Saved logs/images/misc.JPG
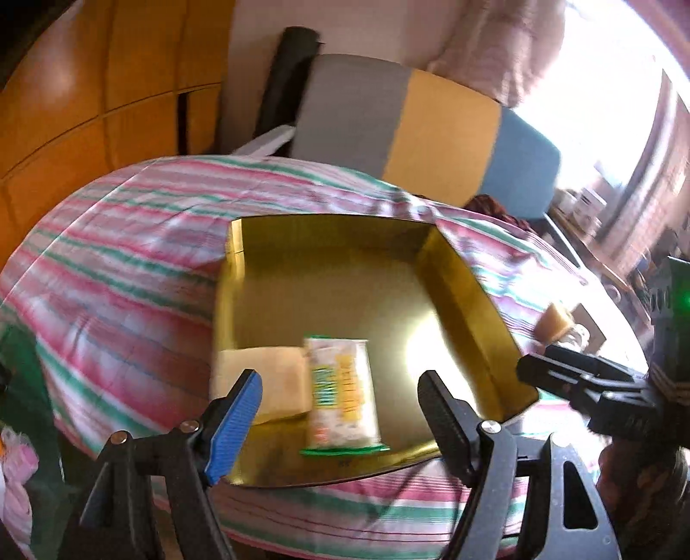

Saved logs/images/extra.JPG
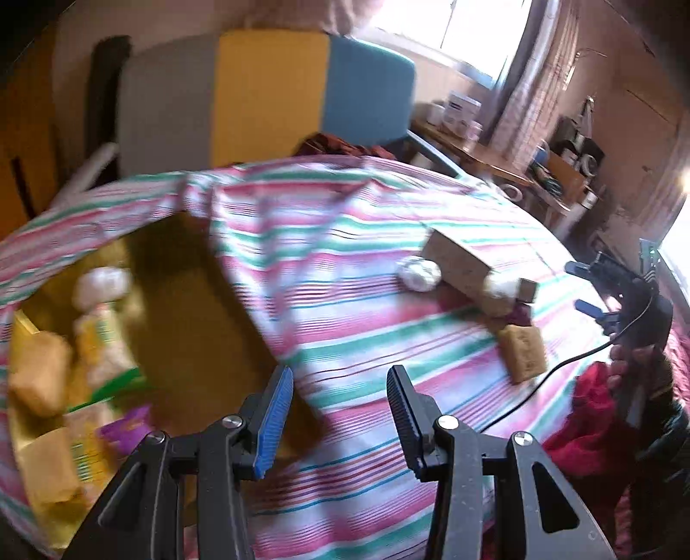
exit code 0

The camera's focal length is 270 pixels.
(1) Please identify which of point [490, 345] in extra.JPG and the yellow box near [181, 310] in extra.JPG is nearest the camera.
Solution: The yellow box near [181, 310] in extra.JPG
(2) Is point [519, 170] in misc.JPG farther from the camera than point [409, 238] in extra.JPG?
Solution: Yes
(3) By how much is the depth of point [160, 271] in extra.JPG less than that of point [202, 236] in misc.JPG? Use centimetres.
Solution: 6.7 cm
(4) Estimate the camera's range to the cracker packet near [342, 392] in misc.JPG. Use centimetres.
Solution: 19.4 cm
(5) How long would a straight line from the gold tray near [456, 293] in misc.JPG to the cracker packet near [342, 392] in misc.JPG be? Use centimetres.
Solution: 21.4 cm
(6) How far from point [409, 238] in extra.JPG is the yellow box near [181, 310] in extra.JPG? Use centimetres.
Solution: 33.3 cm
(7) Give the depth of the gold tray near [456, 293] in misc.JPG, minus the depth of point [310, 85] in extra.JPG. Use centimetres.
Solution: -35.8 cm
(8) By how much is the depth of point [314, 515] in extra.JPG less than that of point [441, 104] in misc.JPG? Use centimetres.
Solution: 57.8 cm
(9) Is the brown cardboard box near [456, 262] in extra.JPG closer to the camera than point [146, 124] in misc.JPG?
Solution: Yes
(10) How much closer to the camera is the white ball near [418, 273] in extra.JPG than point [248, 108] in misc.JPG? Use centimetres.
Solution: 71.2 cm
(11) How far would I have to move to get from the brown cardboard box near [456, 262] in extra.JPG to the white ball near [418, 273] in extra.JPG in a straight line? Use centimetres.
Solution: 7.0 cm
